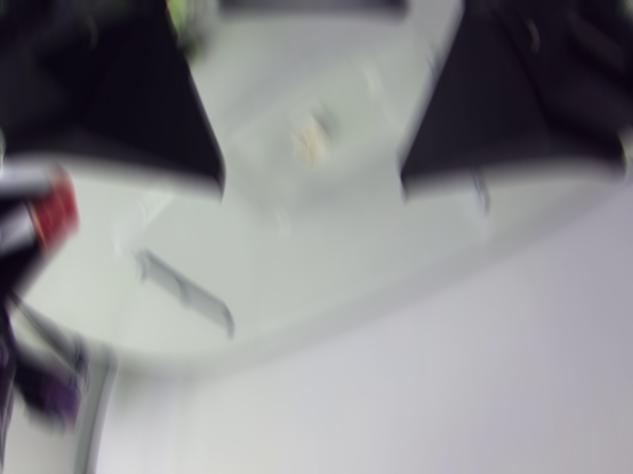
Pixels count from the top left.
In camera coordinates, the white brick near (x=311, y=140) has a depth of 13 inches.
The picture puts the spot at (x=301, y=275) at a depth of 12 inches.
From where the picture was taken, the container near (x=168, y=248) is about 11 inches away.
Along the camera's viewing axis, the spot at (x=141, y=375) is 38 inches out.
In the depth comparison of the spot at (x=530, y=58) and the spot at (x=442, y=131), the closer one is the spot at (x=530, y=58).
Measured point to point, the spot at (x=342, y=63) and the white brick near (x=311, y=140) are 8 inches apart.
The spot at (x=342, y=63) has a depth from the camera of 5 inches.
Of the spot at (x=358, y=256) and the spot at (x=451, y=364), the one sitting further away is the spot at (x=451, y=364).
